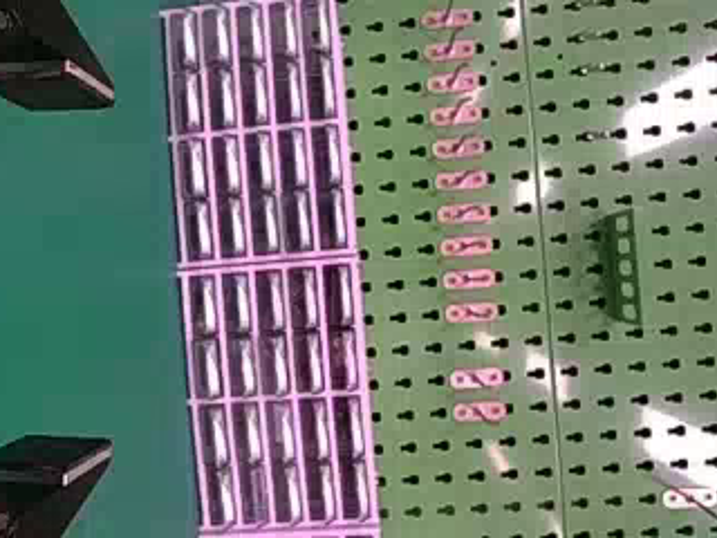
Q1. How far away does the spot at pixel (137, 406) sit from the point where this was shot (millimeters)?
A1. 479

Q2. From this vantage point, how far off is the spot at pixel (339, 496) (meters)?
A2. 0.585

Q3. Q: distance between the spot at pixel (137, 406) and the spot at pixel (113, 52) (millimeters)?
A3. 363

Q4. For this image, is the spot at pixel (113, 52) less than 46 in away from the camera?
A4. Yes.

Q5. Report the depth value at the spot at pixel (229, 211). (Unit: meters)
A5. 0.595

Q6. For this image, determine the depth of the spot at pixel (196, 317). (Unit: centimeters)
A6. 59.2

